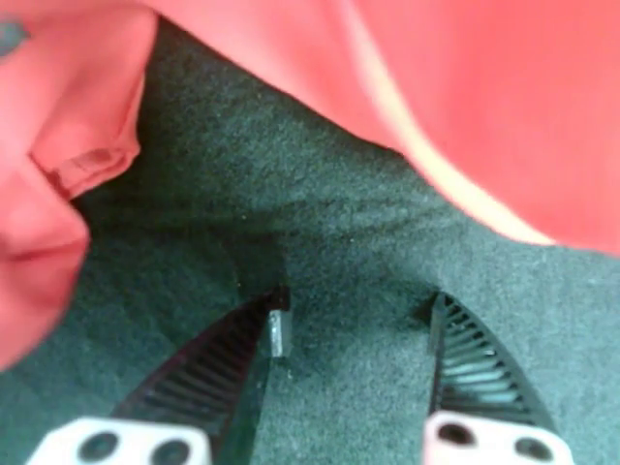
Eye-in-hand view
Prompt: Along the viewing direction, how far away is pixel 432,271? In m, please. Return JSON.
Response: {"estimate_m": 0.135}

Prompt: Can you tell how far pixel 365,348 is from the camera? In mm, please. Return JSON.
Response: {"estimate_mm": 139}

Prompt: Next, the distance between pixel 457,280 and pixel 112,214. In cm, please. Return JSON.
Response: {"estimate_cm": 11.1}

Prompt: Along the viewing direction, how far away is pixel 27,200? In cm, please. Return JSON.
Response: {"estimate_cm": 11.0}

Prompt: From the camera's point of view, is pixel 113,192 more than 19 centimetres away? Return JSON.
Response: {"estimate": false}

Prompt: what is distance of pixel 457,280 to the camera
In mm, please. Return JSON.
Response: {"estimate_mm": 135}

